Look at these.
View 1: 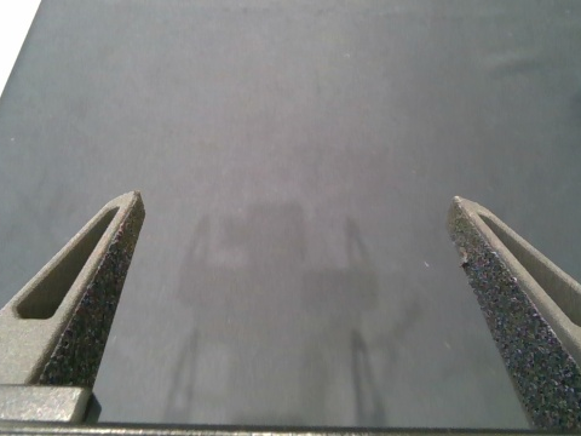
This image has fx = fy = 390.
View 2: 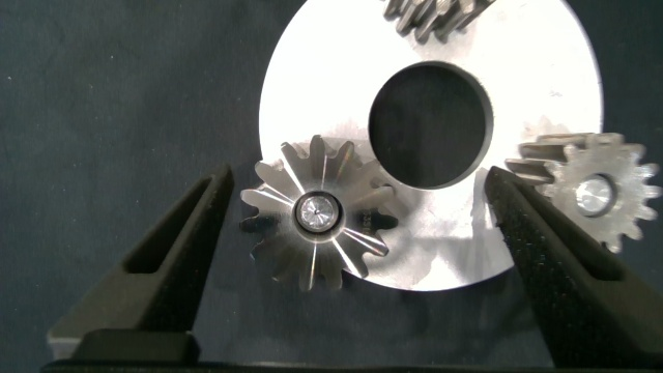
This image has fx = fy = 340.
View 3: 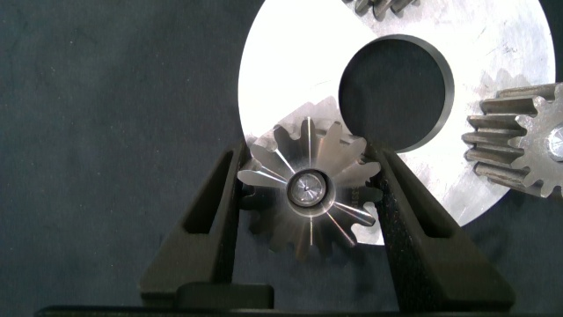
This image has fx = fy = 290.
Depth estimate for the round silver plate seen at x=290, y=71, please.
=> 12.0 centimetres
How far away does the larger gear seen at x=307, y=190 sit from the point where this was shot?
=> 9.8 centimetres
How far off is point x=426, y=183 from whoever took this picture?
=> 13.2 centimetres
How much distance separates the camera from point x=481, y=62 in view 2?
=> 13.3 centimetres
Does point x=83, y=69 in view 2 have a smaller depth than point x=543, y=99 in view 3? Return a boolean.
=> false
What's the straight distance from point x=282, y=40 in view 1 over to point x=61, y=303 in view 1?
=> 34.8 centimetres
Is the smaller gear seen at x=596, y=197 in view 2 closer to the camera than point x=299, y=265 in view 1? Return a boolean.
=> true
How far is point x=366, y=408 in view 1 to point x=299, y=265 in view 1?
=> 9.8 centimetres
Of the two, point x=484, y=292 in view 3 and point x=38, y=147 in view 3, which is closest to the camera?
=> point x=484, y=292 in view 3
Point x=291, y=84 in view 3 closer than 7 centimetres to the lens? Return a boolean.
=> false
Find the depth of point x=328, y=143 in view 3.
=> 9.7 centimetres
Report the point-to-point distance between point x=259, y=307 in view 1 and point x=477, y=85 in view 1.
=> 27.4 centimetres
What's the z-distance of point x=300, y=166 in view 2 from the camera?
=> 11.0 centimetres
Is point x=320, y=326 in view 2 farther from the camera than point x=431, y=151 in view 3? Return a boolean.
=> true
